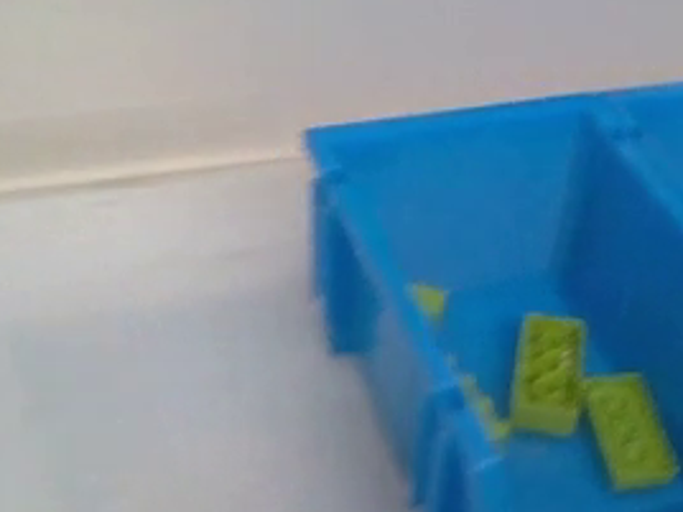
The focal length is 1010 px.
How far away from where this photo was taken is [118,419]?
1.607 ft

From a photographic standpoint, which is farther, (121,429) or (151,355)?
(151,355)

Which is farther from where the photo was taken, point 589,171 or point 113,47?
point 113,47

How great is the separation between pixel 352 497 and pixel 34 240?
241mm

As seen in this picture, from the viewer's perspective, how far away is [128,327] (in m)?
0.535

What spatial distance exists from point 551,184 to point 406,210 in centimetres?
7.9

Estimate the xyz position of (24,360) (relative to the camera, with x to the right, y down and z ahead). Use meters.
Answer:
(-0.151, 0.052, 0.517)

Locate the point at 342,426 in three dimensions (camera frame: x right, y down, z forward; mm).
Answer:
(1, 82, 486)

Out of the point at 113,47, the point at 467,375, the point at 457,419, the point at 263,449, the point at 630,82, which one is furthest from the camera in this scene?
the point at 630,82

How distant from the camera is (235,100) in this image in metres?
0.639

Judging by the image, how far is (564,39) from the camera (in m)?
0.669

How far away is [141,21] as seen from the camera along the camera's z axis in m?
0.593

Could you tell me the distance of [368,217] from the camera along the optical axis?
432 mm

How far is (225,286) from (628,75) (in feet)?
1.082

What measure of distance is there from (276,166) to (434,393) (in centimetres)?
30.7

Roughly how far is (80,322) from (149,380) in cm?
5.5

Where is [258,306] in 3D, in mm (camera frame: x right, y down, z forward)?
(-42, 28, 548)

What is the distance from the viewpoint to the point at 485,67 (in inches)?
26.31

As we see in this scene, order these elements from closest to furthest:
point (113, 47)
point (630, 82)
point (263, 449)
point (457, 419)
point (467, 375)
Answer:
point (457, 419) → point (263, 449) → point (467, 375) → point (113, 47) → point (630, 82)

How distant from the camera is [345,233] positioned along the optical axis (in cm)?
45.3

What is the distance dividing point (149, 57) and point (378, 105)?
0.469ft

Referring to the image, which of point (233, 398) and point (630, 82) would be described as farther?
point (630, 82)

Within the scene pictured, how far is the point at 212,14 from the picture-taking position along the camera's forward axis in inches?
23.67
